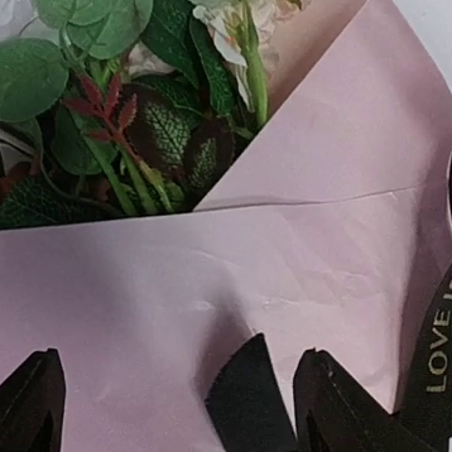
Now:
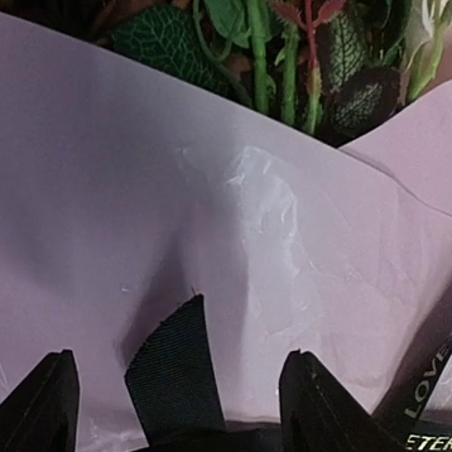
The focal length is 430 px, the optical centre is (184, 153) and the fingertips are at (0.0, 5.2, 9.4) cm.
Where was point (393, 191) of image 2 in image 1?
[273, 214]
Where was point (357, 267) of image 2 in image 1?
[272, 293]
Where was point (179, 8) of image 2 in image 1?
[32, 175]
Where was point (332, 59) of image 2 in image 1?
[160, 144]
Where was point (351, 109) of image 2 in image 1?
[199, 171]
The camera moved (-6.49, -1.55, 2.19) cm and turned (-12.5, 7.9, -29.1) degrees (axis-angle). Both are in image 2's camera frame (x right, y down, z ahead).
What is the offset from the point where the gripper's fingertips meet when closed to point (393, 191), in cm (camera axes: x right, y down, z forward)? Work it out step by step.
Match in image 1: (273, 214)
Lens distortion: too large to triangulate
Depth by eye ≈ 13.3 cm
Right of the camera ≈ 7.0 cm
Down from the camera ≈ 1.3 cm
Offset = (right, down, depth) - fingertips = (7.0, 1.3, 13.3) - (0.0, 5.2, 9.4) = (7.0, -3.9, 3.9) cm
Between the fingers? no
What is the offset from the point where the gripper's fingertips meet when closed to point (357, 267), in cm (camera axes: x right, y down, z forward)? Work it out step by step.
Match in image 1: (272, 293)
Lens distortion: large, but it has little effect on this depth
With the camera's turn undone = (272, 293) rotated by (12.5, -7.9, 29.1) degrees = (159, 206)
Disparity in x = 159 - 357 = -198 px
Pixels from centre = 159 - 184 = -25 px
Depth = (focal length × move right - pixels from centre × move ahead) / disparity = (430 × (-6.49) - (-25) × 2.19) / (-198) = (-2790.7 - (-54.75)) / (-198) = -2735.95 / (-198) = 13.8 cm
Right of the camera ≈ 6.0 cm
Down from the camera ≈ 3.9 cm
Offset = (right, down, depth) - fingertips = (6.0, 3.9, 13.8) - (0.0, 5.2, 9.4) = (6.0, -1.3, 4.4) cm
Between the fingers? no
